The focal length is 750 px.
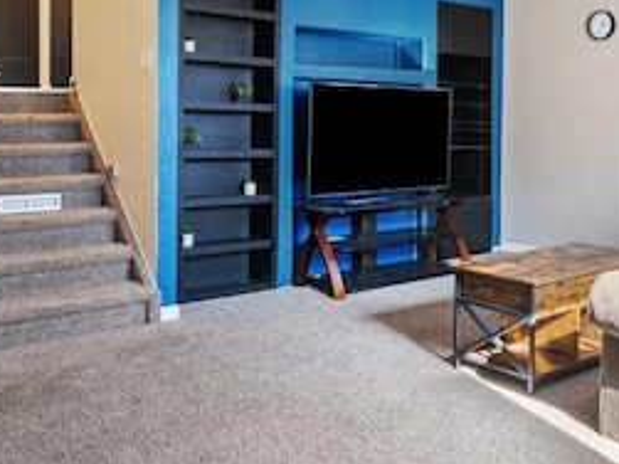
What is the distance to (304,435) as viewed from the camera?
9.52 ft

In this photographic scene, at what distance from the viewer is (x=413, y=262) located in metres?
5.77

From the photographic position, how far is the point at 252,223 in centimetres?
537

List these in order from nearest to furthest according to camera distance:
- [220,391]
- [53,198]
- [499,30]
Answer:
[220,391] < [53,198] < [499,30]

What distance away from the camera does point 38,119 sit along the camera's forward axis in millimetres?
5467

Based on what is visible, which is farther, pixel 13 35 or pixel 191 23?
pixel 13 35

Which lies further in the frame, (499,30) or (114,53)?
(499,30)

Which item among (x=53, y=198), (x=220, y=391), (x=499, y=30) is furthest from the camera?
(x=499, y=30)

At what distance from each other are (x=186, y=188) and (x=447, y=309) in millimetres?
1883

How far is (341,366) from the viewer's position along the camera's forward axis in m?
3.65

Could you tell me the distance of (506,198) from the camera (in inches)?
256

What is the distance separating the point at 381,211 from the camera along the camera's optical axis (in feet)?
17.2

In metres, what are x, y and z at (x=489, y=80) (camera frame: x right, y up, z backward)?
(1.58, 1.33, -6.30)

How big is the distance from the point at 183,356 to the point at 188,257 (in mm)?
1225

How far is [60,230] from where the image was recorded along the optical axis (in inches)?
187

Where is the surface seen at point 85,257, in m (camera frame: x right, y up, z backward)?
(-1.26, -0.12, -4.55)

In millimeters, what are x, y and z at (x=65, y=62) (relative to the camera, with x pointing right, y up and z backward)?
(-2288, 1641, -7299)

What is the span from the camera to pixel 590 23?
219 inches

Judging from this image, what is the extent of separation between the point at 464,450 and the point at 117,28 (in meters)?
3.56

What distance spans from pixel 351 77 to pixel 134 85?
164 cm

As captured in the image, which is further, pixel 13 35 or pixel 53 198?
pixel 13 35

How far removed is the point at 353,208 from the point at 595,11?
2.52 metres

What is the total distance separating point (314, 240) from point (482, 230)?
179cm
